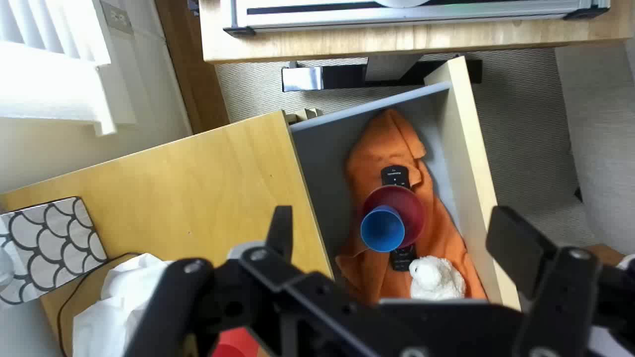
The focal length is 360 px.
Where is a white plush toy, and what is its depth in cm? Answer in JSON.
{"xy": [436, 279], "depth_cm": 66.7}
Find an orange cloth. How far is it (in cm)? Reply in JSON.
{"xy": [377, 153], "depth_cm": 71.2}
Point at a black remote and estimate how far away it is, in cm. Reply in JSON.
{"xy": [395, 174], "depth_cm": 71.1}
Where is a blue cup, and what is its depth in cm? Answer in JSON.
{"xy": [382, 229], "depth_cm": 68.0}
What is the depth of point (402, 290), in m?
0.747
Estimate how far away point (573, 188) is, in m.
1.242
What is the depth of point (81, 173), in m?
0.579
